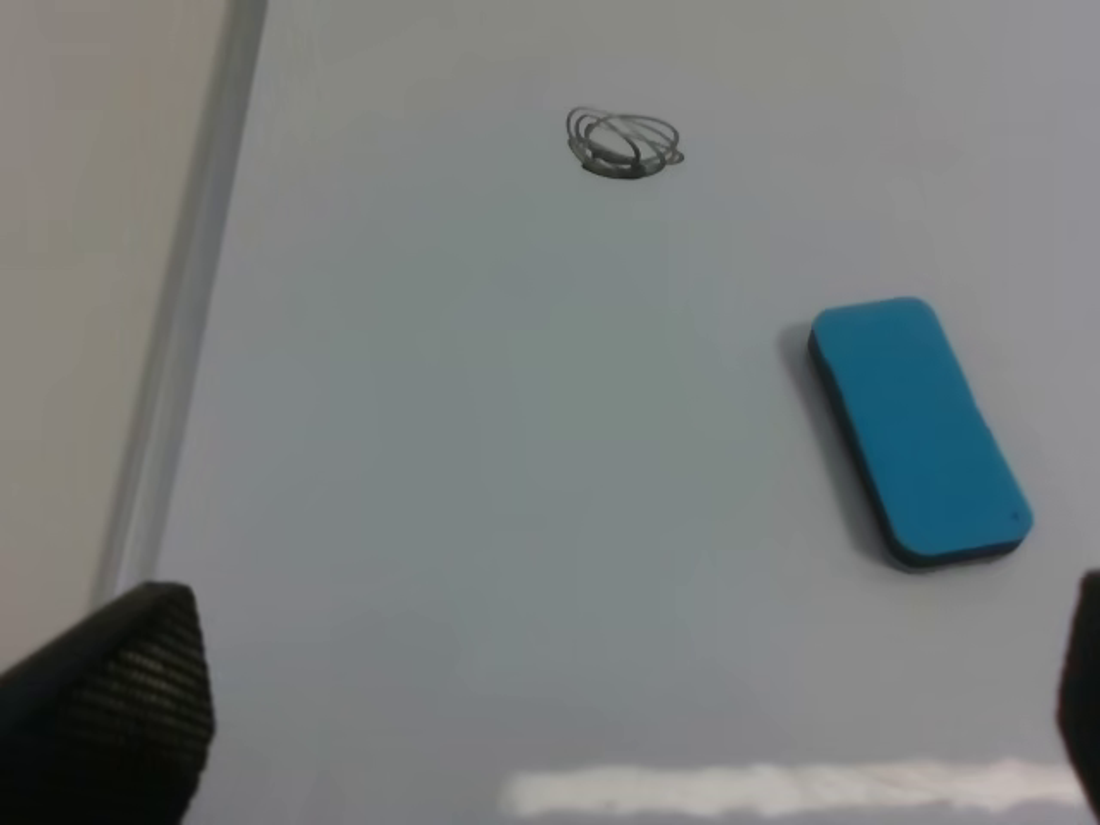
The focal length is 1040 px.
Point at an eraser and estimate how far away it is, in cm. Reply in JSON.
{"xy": [920, 430], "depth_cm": 45.4}
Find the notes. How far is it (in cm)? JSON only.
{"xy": [623, 141], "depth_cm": 57.3}
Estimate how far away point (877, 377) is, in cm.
46.9
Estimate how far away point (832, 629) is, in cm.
43.5
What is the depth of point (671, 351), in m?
0.507
